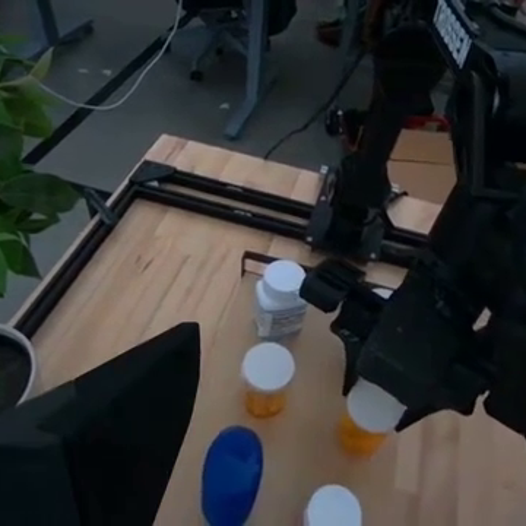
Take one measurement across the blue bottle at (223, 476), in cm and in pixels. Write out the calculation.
True size ≈ 4.0 cm
Edge pixels: (202, 476), (260, 476)
Size in the image = 260 - 202 = 58 px
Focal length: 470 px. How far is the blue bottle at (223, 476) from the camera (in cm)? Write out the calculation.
Distance = focal length * true size / size in the image = 470 * 4.0 / 58 = 32.4 cm
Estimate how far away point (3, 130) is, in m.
0.247
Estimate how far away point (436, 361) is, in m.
0.271
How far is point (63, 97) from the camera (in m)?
2.558
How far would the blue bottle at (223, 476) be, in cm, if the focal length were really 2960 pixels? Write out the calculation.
Distance = focal length * true size / size in the image = 2960 * 4.0 / 58 = 204.1 cm
